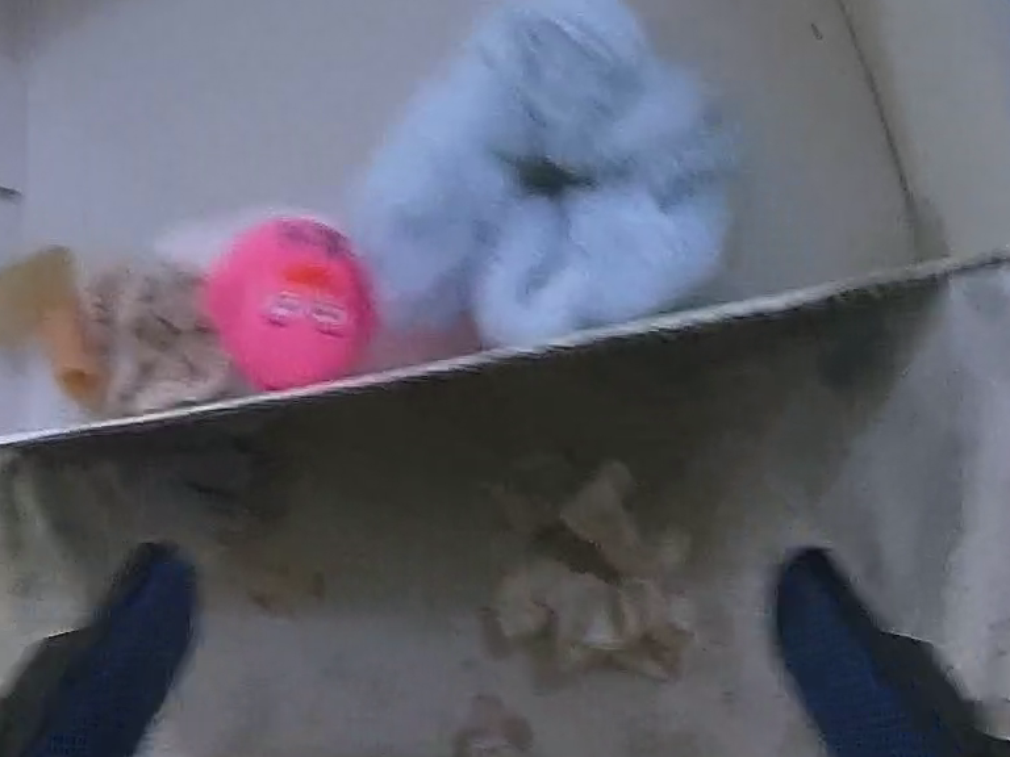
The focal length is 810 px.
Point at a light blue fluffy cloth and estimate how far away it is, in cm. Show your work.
Position in the image: (553, 191)
Opposite edges: (413, 330), (676, 67)
Apparent size = √((676 - 413)² + (330 - 67)²) = 372 px
True size ≈ 8.9 cm
Depth = focal length × true size / apparent size = 810 × 8.9 / 372 = 19.4 cm
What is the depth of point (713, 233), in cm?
17.5
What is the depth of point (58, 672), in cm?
7.7
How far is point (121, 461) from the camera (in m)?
0.26
